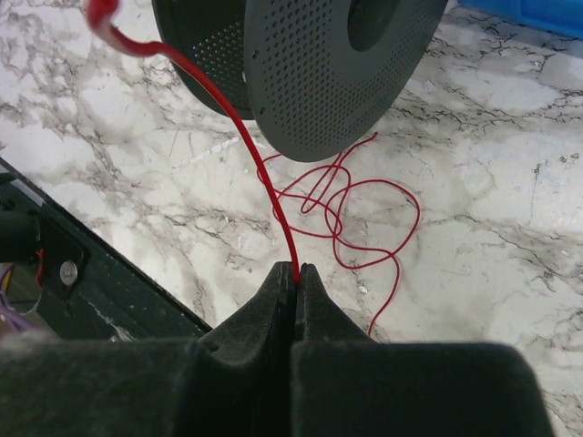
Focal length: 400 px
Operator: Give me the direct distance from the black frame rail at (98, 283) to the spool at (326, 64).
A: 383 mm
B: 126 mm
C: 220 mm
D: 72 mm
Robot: A
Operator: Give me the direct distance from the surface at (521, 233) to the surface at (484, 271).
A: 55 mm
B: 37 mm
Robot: B
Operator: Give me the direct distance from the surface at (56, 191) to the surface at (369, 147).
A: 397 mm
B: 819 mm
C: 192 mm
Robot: A
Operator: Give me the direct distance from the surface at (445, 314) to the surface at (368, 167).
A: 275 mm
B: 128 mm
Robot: B
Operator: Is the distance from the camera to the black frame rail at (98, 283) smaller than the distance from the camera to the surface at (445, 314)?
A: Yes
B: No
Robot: B
